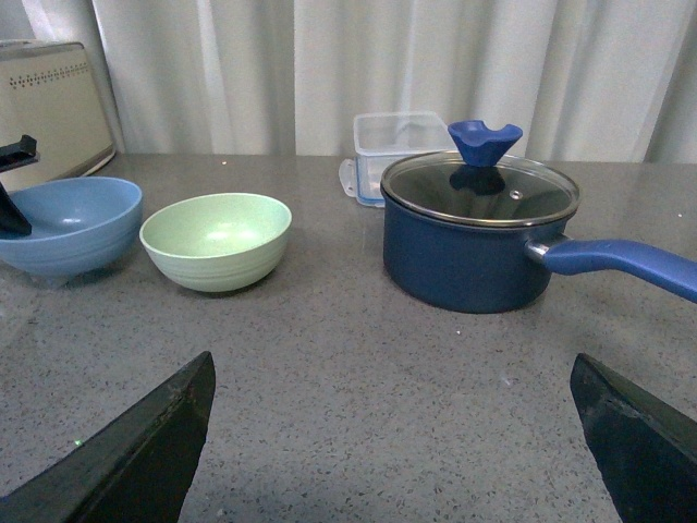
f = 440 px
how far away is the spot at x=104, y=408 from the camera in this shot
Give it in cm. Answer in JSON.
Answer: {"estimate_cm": 27.9}
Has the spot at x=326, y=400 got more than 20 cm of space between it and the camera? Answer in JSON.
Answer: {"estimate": true}
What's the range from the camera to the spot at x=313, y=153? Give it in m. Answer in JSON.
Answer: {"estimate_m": 0.749}
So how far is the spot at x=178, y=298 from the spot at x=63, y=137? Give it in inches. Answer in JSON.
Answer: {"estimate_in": 15.4}
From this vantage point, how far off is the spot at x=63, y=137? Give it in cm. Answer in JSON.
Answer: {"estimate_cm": 60.5}
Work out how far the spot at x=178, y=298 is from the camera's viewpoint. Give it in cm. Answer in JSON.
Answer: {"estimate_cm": 38.5}
